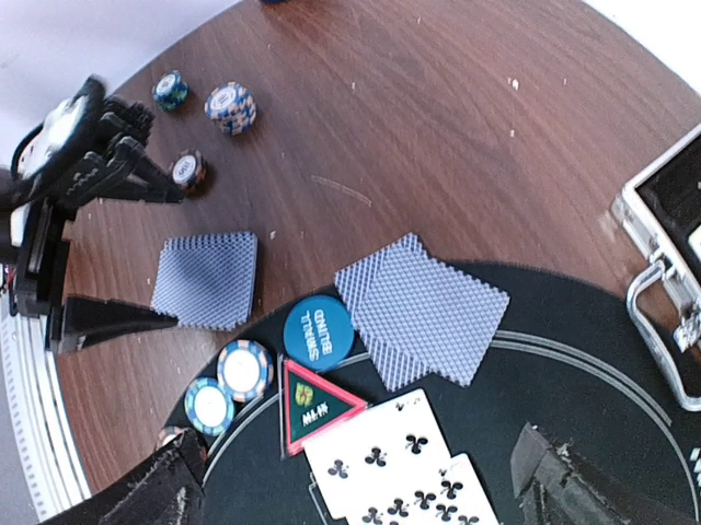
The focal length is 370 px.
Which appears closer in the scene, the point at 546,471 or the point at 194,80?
the point at 546,471

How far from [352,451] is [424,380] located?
0.211ft

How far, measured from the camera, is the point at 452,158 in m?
0.263

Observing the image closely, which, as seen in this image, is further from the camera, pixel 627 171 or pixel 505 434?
pixel 627 171

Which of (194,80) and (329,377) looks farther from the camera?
(194,80)

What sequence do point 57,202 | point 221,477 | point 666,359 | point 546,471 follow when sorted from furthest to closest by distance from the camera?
point 221,477, point 666,359, point 57,202, point 546,471

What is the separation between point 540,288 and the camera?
21.8 cm

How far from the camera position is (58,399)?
11.04 inches

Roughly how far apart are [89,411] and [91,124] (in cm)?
29.3

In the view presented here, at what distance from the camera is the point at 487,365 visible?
0.212 metres

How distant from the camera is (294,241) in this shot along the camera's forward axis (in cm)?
27.1

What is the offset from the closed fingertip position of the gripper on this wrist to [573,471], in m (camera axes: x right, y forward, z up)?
(0.048, -0.028, 0.007)

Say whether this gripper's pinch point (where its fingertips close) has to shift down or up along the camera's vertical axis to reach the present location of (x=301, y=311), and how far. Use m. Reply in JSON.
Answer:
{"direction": "up", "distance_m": 0.020}

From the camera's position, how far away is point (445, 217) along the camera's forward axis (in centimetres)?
25.0

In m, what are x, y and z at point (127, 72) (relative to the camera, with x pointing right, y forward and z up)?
(-0.357, 0.454, 0.292)

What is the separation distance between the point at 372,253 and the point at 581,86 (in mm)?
235

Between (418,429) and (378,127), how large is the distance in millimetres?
225

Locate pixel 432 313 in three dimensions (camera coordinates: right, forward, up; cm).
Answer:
(4.8, 22.9, -3.4)

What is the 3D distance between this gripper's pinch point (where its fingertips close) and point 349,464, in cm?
13.9

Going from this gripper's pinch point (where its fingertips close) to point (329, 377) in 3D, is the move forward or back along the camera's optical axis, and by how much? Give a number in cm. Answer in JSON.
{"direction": "forward", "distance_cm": 13.9}

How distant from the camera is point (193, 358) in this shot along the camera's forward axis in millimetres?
260

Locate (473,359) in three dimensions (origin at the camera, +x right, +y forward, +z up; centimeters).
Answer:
(7.2, 21.4, -6.1)

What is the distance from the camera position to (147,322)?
214 millimetres

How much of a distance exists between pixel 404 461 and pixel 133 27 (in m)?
0.615

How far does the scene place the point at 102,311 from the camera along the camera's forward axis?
192mm

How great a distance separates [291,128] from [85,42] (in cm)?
40.2

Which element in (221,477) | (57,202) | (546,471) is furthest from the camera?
(221,477)
